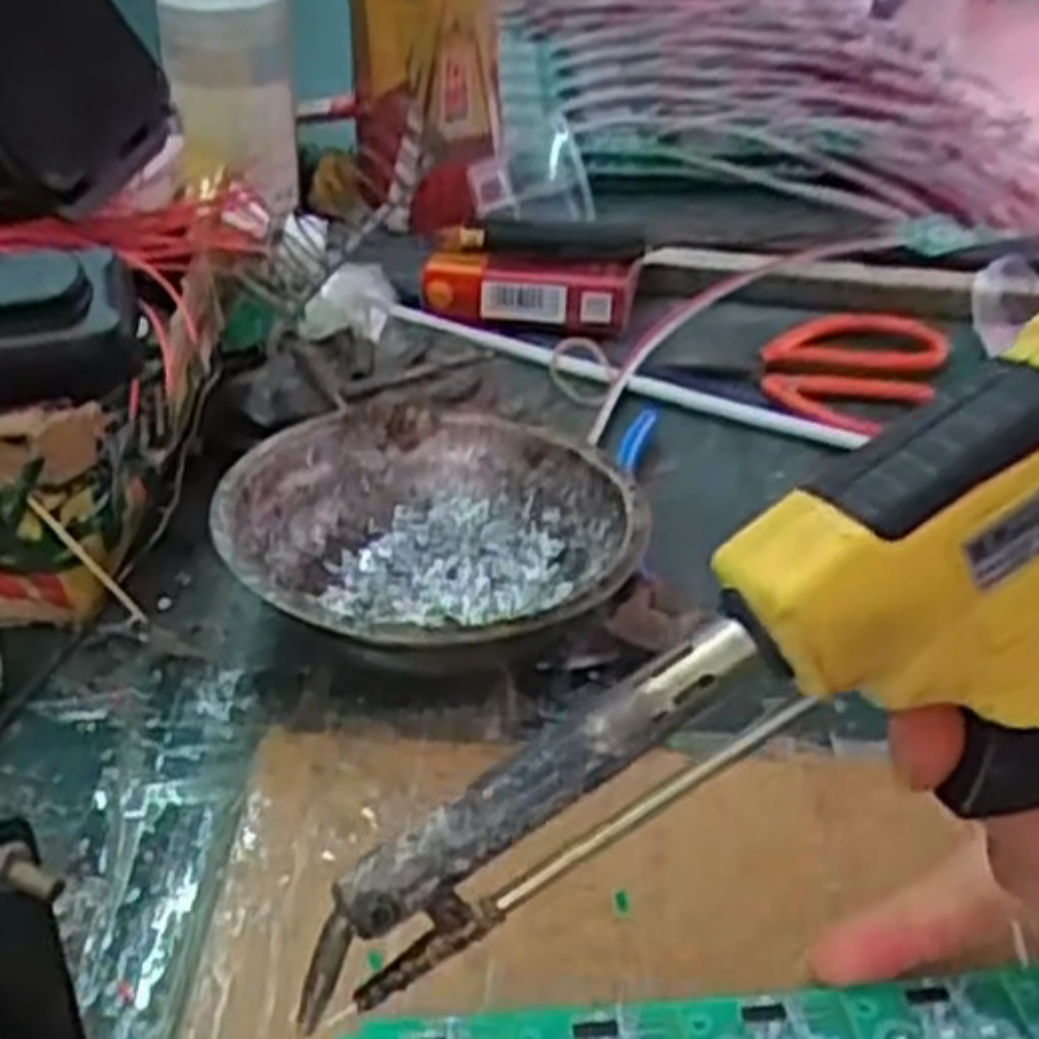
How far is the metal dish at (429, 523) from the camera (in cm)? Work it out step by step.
Edges: (220, 478), (638, 569)
Actual size ≈ 13.2 cm
Size in the image = √((638 − 220)² + (569 − 478)²) = 428 px
Focal length ≈ 1400 px
Distance = focal length × actual size ÷ size in the image = 1400 × 13.2 ÷ 428 = 43.2 cm
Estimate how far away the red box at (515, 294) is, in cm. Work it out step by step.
Edges: (419, 286), (632, 301)
Actual size ≈ 9.1 cm
Size in the image = √((632 − 419)² + (301 − 286)²) = 214 px
Distance = focal length × actual size ÷ size in the image = 1400 × 9.1 ÷ 214 = 59.5 cm
